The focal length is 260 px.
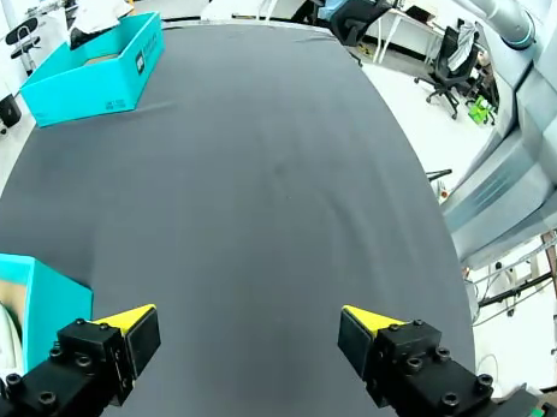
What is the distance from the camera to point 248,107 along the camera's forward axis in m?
0.53

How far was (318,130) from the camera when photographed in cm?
52.1

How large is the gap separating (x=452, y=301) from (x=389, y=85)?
2558 millimetres

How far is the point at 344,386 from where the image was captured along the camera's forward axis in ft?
0.93

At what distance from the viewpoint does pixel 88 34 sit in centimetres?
30.1

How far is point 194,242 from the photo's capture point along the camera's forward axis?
13.88 inches

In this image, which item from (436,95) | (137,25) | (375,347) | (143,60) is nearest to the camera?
(375,347)

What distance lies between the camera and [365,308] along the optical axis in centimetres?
34.6

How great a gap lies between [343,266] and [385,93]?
238.7 centimetres

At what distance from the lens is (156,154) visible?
42.2 centimetres

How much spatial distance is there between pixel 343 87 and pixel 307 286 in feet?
1.84

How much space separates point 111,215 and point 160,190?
9.4 cm

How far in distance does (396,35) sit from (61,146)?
4.23 metres

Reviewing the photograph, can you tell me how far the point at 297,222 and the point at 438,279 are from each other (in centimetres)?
29.0

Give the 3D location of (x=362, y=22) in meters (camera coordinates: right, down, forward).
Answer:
(0.846, -1.742, 1.825)

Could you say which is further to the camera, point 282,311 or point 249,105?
point 249,105

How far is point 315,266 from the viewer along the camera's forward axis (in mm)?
368

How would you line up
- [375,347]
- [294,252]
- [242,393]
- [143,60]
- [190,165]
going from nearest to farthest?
1. [375,347]
2. [242,393]
3. [294,252]
4. [190,165]
5. [143,60]

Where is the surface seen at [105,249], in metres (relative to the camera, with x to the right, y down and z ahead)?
(-0.261, 0.062, 0.317)

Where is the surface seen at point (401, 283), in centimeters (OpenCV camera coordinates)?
(20.7, 12.1, 37.7)

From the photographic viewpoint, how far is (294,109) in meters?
0.55

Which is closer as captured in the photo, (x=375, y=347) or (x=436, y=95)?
(x=375, y=347)

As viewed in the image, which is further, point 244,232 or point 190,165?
point 190,165
